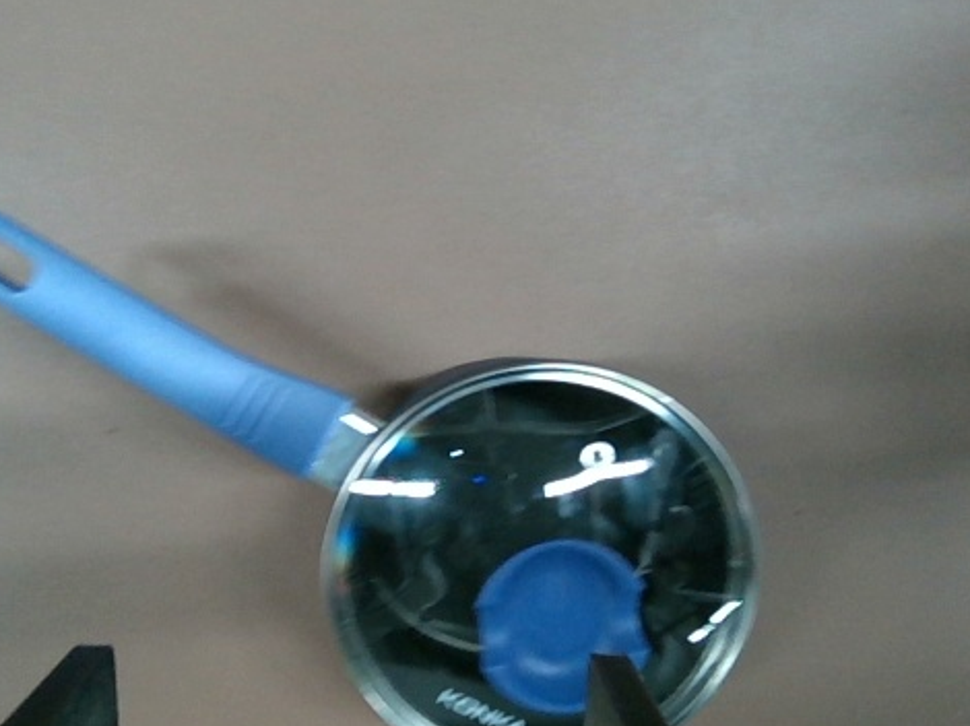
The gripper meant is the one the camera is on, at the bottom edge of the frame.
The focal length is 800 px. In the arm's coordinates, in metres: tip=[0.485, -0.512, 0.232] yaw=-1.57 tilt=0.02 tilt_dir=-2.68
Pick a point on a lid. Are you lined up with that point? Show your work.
Lid: at (545, 516)
Going straight down, the gripper lands at: (373, 515)
Error right in the picture ≈ 0.067 m
Error up in the picture ≈ -0.001 m
Picture right, in the arm's axes = (cos(yaw), sin(yaw)) = (cos(-1.57), sin(-1.57)) = (0.001, -1.000)
Picture up, in the arm's axes = (-sin(yaw), cos(yaw)) = (1.000, 0.001)
Move = error right · picture right + error up · picture up = 0.067 · (0.001, -1.000) + (-0.001) · (1.000, 0.001) = (-0.001, -0.067) m
Goal = tip + move = (0.485, -0.512) + (-0.001, -0.067) = (0.484, -0.579) m
Distance to move = √((-0.001)² + (-0.067)²) = 0.067 m
Lined up (within 0.02 m)? 0.067 ≥ 0.02, so no
